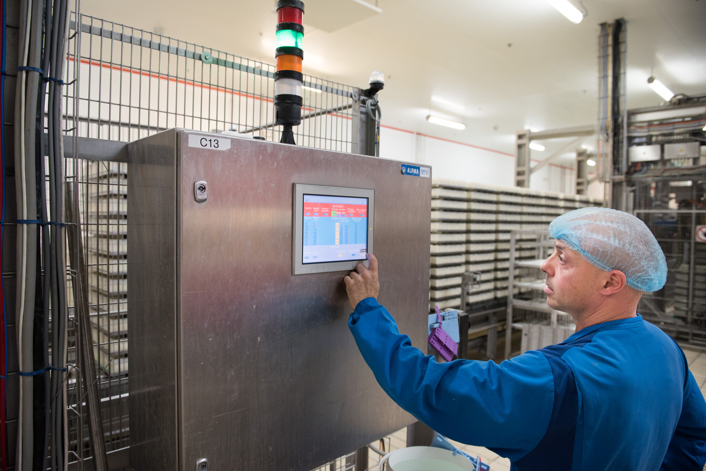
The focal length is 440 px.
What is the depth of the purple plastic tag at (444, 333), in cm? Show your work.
Opposite edges: (447, 311), (446, 361)
Physical size ≈ 24.4 cm
Apparent size = √((447 − 446)² + (361 − 311)²) = 50 px
Distance from the camera = focal length × physical size ÷ apparent size = 440 × 24.4 ÷ 50 = 214.7 cm
